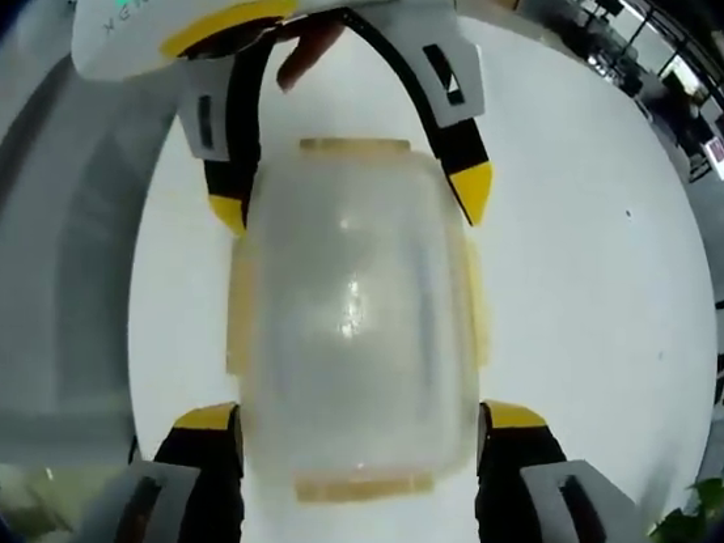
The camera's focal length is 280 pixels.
Relative to the camera, pixel (344, 190) sits at a depth of 7 inches.
Pixel (568, 360) appears at a camera distance of 7 inches.
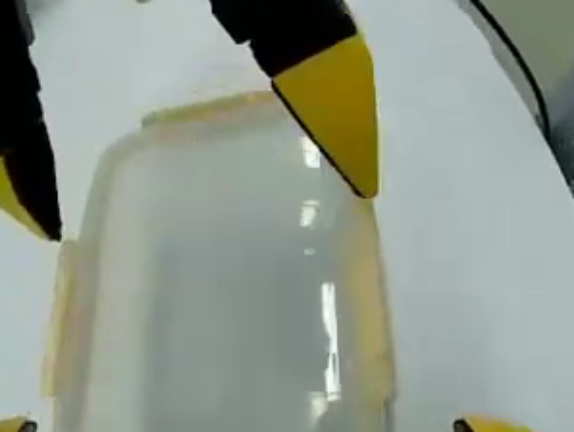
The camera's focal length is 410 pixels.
Relative to the camera, pixel (51, 60) sits at a depth of 15 inches.
Pixel (216, 24) appears at a camera distance of 13 inches.
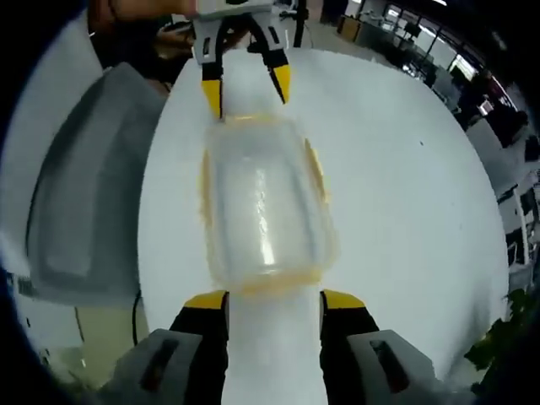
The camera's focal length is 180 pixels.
Relative to the camera, pixel (164, 279) sits at a depth of 7 inches.
Pixel (380, 290) appears at a camera distance of 7 inches.
